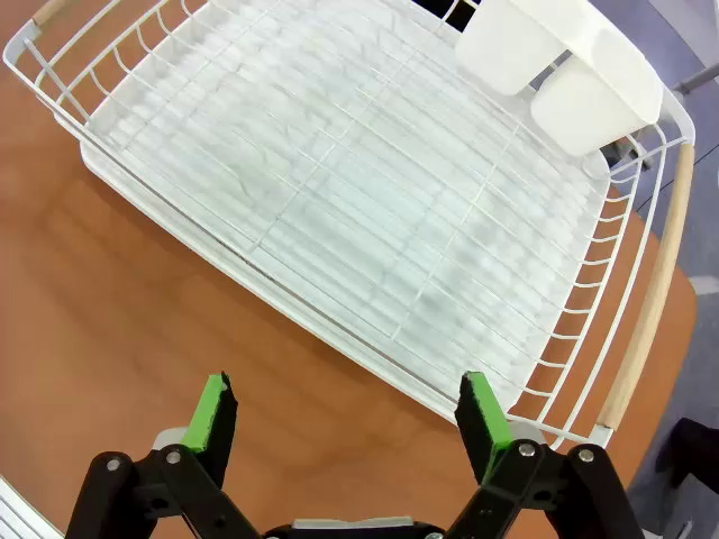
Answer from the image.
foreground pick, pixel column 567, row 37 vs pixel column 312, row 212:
pixel column 567, row 37
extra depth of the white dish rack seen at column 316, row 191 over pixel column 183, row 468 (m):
0.22
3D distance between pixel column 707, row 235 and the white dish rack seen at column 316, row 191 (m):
1.70
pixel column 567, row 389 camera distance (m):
0.33
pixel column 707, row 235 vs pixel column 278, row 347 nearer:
pixel column 278, row 347
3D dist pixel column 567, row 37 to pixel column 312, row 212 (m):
0.23
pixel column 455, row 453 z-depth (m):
0.30
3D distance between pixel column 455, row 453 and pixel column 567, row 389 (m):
0.12
